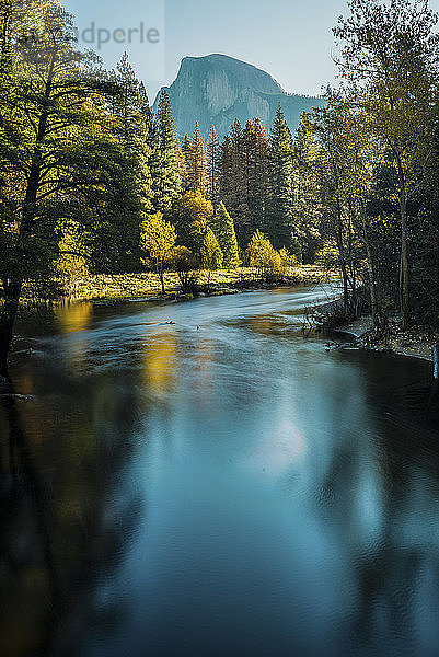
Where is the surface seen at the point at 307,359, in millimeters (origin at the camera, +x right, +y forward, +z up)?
(3184, 17203, -1134)

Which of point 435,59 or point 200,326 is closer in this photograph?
point 435,59

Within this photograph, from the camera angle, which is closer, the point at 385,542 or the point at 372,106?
the point at 385,542

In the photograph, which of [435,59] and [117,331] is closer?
[435,59]

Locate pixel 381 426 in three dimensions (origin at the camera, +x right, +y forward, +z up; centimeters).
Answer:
(347, 1015, -210)

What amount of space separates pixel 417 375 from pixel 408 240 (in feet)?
23.4

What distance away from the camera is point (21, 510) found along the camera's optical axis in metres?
6.86

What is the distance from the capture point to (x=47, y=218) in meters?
13.8

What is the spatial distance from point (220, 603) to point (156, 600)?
0.69 meters

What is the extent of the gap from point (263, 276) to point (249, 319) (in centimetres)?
2756

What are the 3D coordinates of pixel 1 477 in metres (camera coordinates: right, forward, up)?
(-3.66, 7.95, -2.51)

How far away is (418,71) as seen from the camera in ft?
52.0

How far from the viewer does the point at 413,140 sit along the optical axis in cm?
1620

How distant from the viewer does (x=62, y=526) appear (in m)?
6.41

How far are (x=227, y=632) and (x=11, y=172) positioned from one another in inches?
558

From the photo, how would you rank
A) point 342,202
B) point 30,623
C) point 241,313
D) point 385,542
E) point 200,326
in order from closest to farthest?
point 30,623, point 385,542, point 342,202, point 200,326, point 241,313

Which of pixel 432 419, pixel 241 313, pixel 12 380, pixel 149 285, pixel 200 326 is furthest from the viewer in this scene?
pixel 149 285

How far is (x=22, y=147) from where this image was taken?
13305mm

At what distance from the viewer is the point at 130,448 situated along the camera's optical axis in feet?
30.5

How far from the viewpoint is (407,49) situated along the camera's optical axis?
15938mm

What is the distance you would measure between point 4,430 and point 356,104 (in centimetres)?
1544

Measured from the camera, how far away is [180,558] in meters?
5.77

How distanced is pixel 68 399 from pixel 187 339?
9923 millimetres
